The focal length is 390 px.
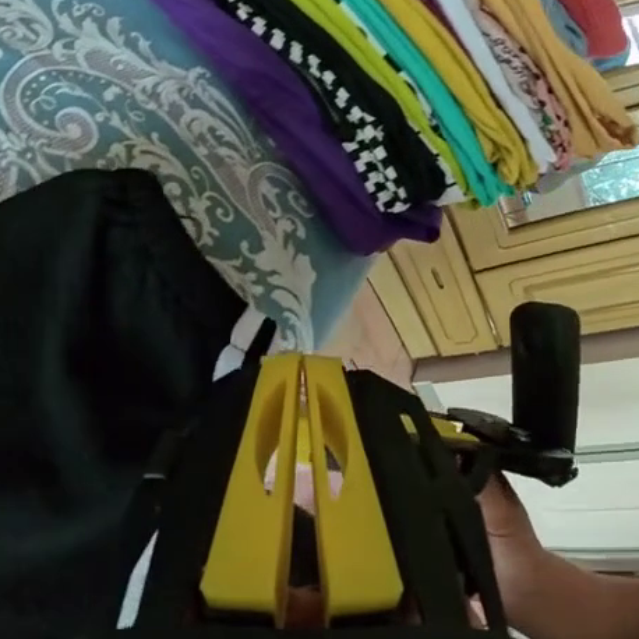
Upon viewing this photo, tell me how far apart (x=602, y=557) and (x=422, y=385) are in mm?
3136

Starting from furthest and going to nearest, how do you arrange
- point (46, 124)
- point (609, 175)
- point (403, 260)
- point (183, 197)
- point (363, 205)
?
point (403, 260), point (609, 175), point (363, 205), point (183, 197), point (46, 124)

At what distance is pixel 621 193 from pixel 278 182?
1.57 m

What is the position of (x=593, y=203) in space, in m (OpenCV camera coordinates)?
(1.131, -0.517, 1.383)

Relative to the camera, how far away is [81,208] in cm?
24.4

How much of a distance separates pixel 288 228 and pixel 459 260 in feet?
5.01

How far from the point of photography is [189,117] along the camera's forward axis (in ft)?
1.19

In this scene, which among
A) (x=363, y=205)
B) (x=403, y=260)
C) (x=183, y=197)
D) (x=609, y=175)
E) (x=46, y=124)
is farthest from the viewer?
(x=403, y=260)

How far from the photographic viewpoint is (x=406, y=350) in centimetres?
236.9

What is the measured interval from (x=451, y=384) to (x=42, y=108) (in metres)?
2.21

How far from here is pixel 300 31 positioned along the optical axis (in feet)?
1.21

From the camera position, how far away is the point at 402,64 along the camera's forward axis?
366 mm

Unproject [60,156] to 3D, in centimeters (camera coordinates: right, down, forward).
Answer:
(-19.5, -13.2, 25.2)

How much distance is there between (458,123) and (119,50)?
34.9 cm

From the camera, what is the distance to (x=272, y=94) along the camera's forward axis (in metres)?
0.40

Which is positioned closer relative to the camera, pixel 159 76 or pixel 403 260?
pixel 159 76

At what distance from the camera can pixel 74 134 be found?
0.26 meters

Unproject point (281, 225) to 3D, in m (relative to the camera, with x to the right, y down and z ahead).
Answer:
(-0.041, -0.104, 0.426)

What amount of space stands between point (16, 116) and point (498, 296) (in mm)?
1943

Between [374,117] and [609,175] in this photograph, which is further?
[609,175]

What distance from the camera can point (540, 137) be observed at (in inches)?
14.49

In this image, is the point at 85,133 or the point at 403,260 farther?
the point at 403,260

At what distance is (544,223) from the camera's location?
1.53 m
